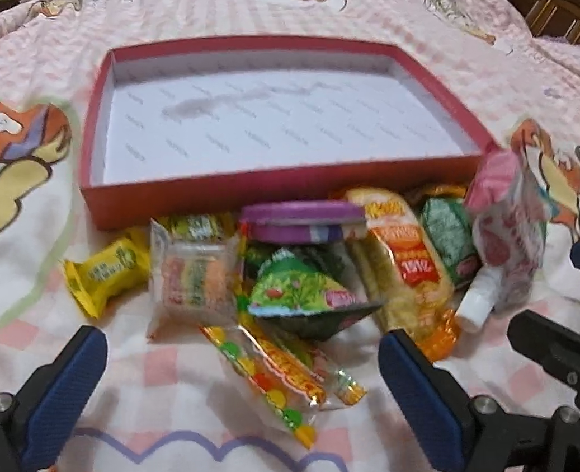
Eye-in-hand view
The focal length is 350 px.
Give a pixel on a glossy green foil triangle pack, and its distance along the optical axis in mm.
(301, 294), 126 millimeters

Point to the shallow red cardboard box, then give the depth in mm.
(281, 182), 171 millimeters

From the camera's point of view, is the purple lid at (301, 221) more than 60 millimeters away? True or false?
True.

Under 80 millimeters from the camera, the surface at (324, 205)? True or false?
False.

